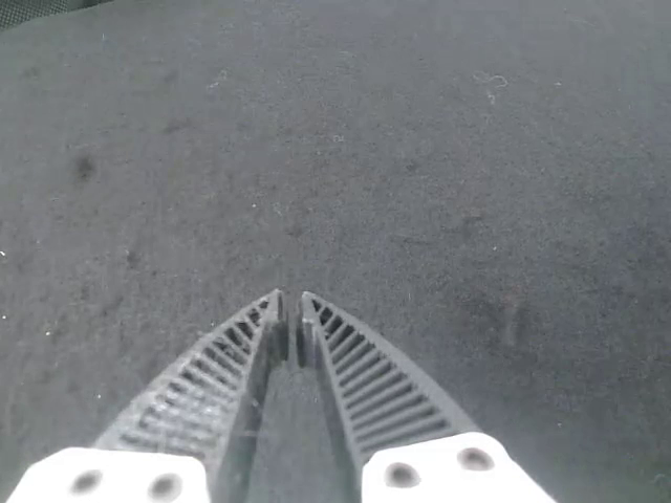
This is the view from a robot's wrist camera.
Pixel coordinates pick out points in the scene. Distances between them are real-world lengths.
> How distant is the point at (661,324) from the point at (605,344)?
Around 1 inch, point to point.
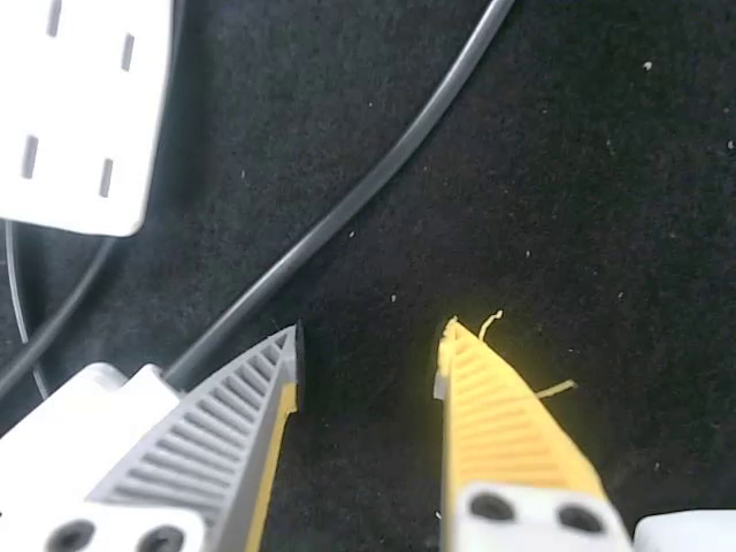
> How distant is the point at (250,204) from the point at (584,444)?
Around 4 inches, point to point.
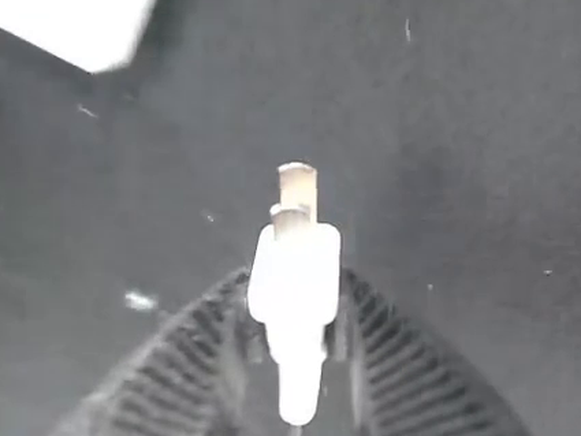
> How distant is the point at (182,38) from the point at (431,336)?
Around 3 inches, point to point.
